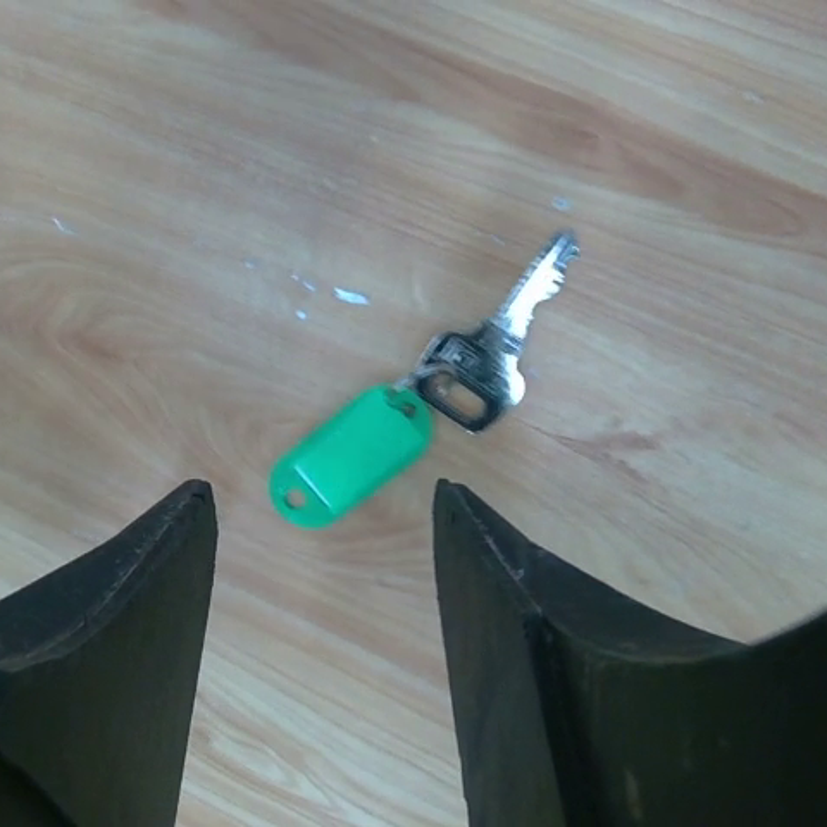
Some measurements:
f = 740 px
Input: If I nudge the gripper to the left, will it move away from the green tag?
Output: yes
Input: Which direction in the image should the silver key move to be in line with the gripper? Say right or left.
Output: left
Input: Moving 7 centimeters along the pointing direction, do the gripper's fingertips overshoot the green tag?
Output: yes
